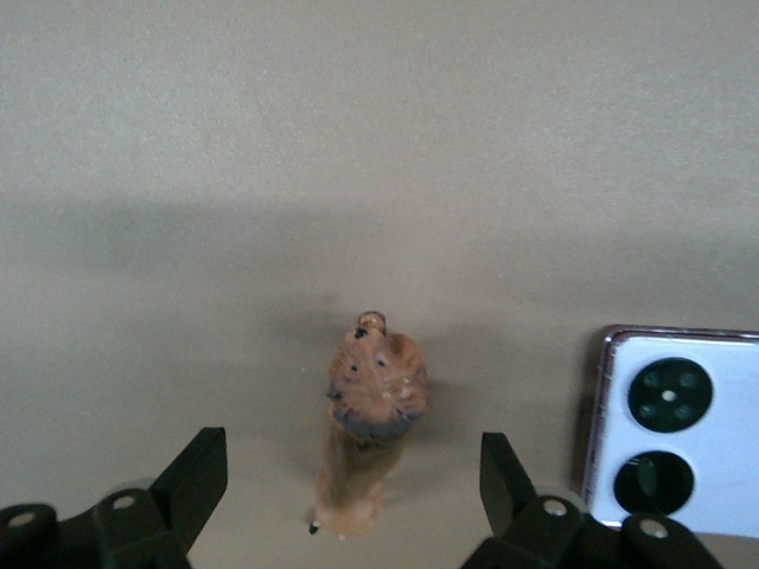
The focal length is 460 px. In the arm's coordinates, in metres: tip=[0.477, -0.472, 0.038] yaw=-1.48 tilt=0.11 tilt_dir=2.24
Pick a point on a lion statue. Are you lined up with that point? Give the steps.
Lion statue: pixel (369, 420)
Where the gripper would land: (354, 463)
Error right in the image ≈ 0.010 m
Error up in the image ≈ 0.030 m
Image right, in the arm's axes = (cos(yaw), sin(yaw)) = (cos(-1.48), sin(-1.48)) = (0.091, -0.996)
Image up, in the arm's axes = (-sin(yaw), cos(yaw)) = (0.996, 0.091)
Move = error right · image right + error up · image up = 0.010 · (0.091, -0.996) + 0.030 · (0.996, 0.091) = (0.031, -0.007) m
New position = tip + move = (0.477, -0.472) + (0.031, -0.007) = (0.508, -0.479) m
Length of the move = √(0.031² + (-0.007)²) = 0.032 m
Lined up (within 0.02 m)? 0.032 ≥ 0.02, so no
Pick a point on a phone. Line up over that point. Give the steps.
Phone: pixel (678, 424)
Where the gripper would land: (354, 463)
Error right in the image ≈ 0.124 m
Error up in the image ≈ 0.004 m
Image right, in the arm's axes = (cos(yaw), sin(yaw)) = (cos(-1.48), sin(-1.48)) = (0.091, -0.996)
Image up, in the arm's axes = (-sin(yaw), cos(yaw)) = (0.996, 0.091)
Move = error right · image right + error up · image up = 0.124 · (0.091, -0.996) + 0.004 · (0.996, 0.091) = (0.015, -0.123) m
New position = tip + move = (0.477, -0.472) + (0.015, -0.123) = (0.492, -0.595) m
Length of the move = √(0.015² + (-0.123)²) = 0.124 m
Already lined up (within 0.02 m)? 0.124 ≥ 0.02, so no
